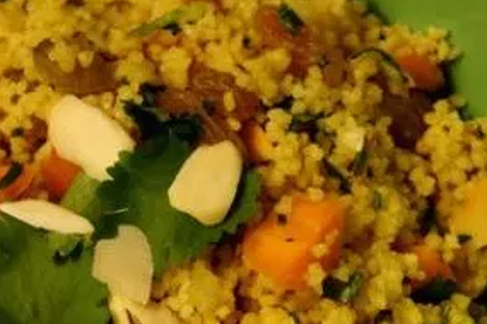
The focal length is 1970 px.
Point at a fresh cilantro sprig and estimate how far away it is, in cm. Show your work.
Location: (154, 205)
Edges: (72, 188), (250, 219)
Apparent size = √((250 - 72)² + (219 - 188)²) = 181 px
Physical size ≈ 3.2 cm
Distance = focal length · physical size / apparent size = 1970 · 3.2 / 181 = 34.8 cm
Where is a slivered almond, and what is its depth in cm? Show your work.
Location: (88, 137)
Edges: (52, 109), (117, 161)
Apparent size = √((117 - 52)² + (161 - 109)²) = 83 px
Physical size ≈ 1.5 cm
Distance = focal length · physical size / apparent size = 1970 · 1.5 / 83 = 35.6 cm
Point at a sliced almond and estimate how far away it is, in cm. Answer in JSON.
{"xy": [48, 217], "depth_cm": 34.9}
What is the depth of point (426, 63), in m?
0.375
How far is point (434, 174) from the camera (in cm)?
36.8
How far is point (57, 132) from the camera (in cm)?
35.3
